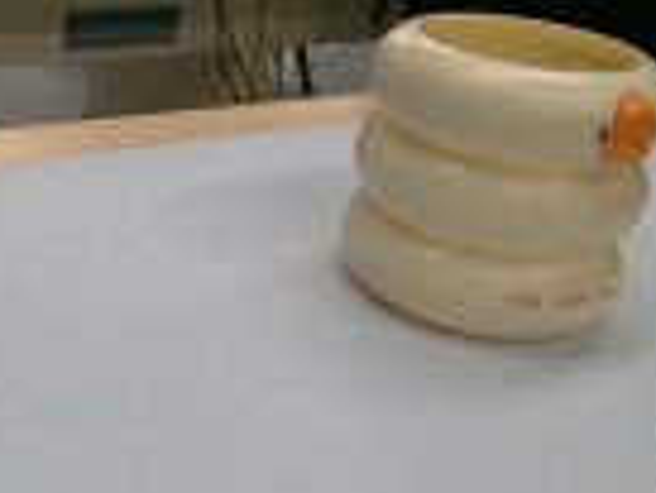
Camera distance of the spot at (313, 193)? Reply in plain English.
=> 50.4 centimeters, roughly.
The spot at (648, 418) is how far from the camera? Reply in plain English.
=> 37.3 centimeters from the camera.
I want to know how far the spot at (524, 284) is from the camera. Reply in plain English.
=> 38.6 centimeters or so.
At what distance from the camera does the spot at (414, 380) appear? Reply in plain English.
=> 36.5 centimeters.
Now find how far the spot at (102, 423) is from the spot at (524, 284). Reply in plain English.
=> Approximately 15.8 centimeters.
